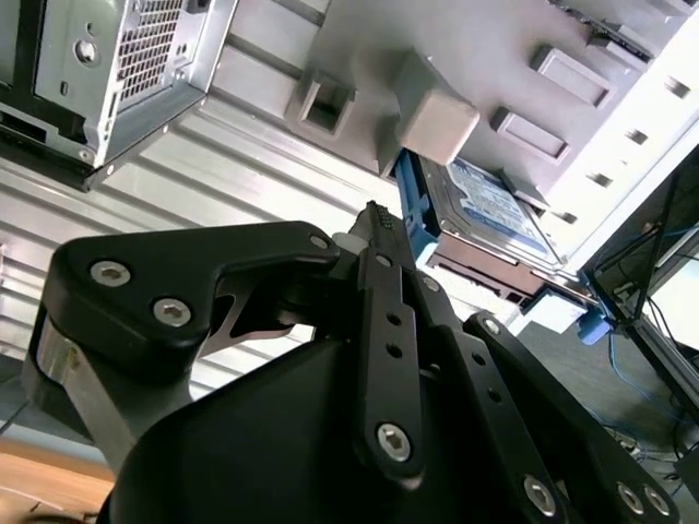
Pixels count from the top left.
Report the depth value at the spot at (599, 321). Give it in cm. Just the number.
22.4
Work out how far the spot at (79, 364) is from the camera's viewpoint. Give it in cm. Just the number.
7.6
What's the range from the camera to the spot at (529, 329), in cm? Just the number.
147.6
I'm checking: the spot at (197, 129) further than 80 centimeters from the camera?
no
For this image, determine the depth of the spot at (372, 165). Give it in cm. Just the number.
34.7
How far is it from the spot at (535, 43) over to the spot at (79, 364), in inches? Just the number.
12.8
